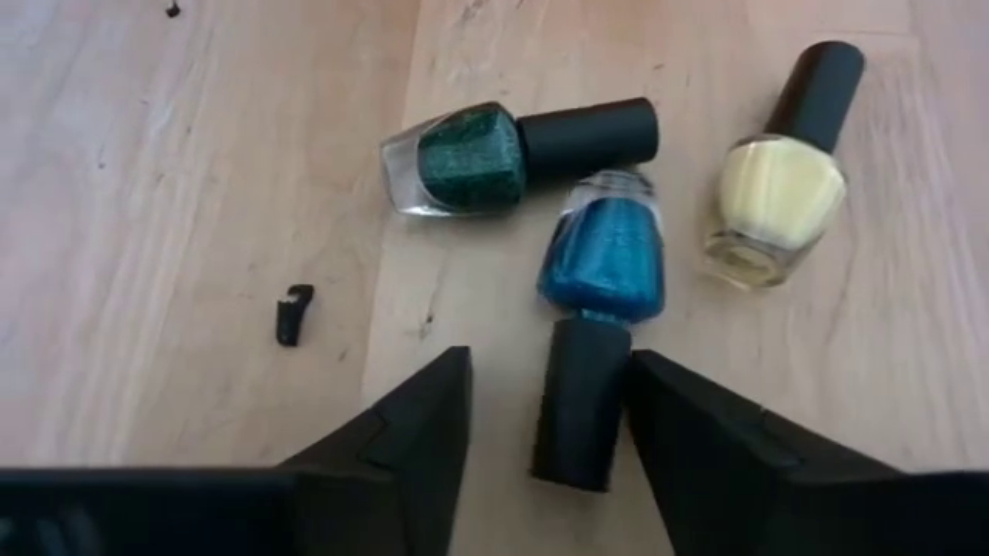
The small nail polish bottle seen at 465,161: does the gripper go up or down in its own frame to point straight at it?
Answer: up
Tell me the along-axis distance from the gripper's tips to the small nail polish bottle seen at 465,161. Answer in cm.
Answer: about 1.0 cm
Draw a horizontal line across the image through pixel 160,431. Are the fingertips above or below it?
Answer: above
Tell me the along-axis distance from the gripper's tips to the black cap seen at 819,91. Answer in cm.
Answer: about 1.8 cm
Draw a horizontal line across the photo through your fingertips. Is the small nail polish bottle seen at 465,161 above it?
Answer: yes
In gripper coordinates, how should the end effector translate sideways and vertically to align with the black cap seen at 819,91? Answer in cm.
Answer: 5.8 cm to the right and 5.6 cm up
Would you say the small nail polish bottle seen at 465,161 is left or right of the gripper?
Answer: left
